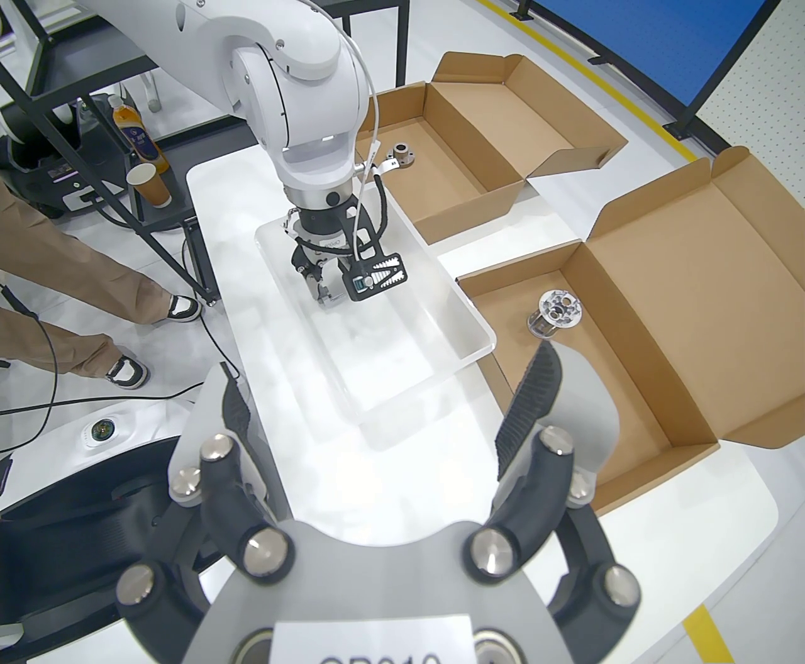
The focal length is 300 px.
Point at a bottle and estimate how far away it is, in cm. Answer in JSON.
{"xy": [127, 118], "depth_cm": 72.0}
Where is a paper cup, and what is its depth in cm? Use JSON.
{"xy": [143, 176], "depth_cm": 73.9}
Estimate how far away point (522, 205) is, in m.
0.555
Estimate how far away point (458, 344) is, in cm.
43.7
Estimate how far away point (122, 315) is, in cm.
97.3
